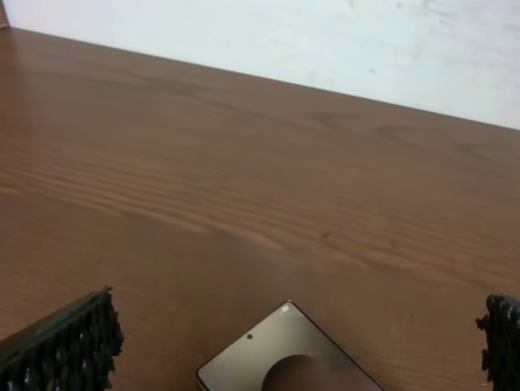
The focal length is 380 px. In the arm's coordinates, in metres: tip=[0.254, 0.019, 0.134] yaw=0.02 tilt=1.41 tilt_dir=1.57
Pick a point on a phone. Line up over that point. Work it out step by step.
Phone: pixel (286, 356)
Where the gripper would land: below the picture
Offset right in the picture ≈ 0.009 m
Offset up in the picture ≈ 0.069 m
Picture right, in the arm's axes = (cos(yaw), sin(yaw)) = (cos(0.02), sin(0.02)) = (1.000, 0.020)
Picture up, in the arm's axes = (-sin(yaw), cos(yaw)) = (-0.020, 1.000)
Move = offset right × picture right + offset up × picture up = 0.009 × (1.000, 0.020) + 0.069 × (-0.020, 1.000) = (0.008, 0.069) m
Goal = tip + move = (0.254, 0.019) + (0.008, 0.069) = (0.262, 0.088) m
Distance to move = √(0.008² + 0.069²) = 0.069 m
Lined up before moving (within 0.02 m)? 0.069 ≥ 0.02, so no
